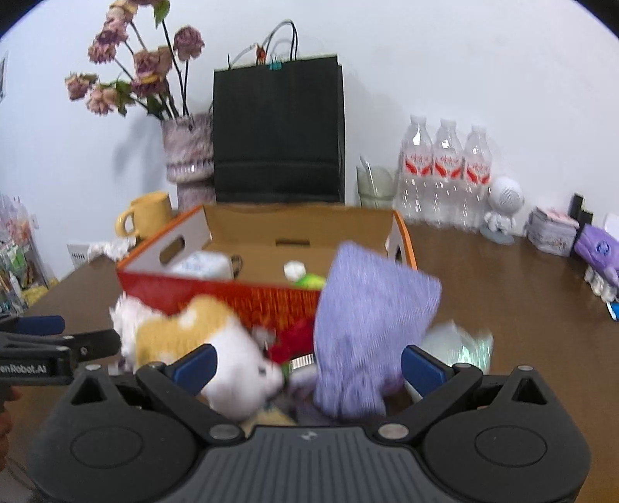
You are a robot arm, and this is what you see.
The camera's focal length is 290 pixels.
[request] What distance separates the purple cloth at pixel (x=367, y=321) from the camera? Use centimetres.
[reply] 20.5 centimetres.
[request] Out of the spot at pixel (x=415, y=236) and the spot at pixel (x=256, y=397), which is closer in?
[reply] The spot at pixel (x=256, y=397).
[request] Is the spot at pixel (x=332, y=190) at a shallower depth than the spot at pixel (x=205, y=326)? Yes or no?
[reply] No.
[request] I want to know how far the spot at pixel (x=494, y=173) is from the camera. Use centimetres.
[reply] 49.6 centimetres.
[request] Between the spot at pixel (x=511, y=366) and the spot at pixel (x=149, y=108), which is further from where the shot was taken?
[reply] The spot at pixel (x=149, y=108).
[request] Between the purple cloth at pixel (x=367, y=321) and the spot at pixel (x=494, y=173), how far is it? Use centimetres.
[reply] 52.3 centimetres.
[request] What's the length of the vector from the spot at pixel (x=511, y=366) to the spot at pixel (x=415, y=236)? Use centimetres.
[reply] 32.5 centimetres.
